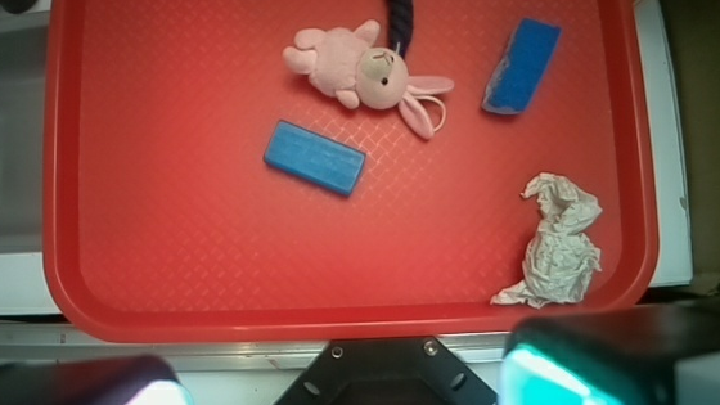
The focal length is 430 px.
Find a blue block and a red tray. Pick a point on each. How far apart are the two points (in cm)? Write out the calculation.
Blue block: at (314, 157), depth ≈ 28.5 cm
Red tray: at (154, 264), depth ≈ 29.1 cm
Offset across the image ≈ 13.3 cm
Depth offset = 29.1 − 28.5 = 0.6 cm
Straight-line distance = √(offset across the image² + depth offset²) = √(13.3² + 0.6²) = 13.3 cm
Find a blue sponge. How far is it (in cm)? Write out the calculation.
Location: (522, 67)
Opposite edges: (501, 58), (542, 78)
Span in pixels = √((542 − 501)² + (78 − 58)²) = 46 px
Physical span ≈ 3.1 cm
Depth = focal length × physical span ÷ span in pixels = 430 × 3.1 ÷ 46 = 29.0 cm
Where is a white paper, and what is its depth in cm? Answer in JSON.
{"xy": [557, 241], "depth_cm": 27.7}
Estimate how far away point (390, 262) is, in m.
0.291
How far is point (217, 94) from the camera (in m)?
0.298
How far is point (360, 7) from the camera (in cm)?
30.3
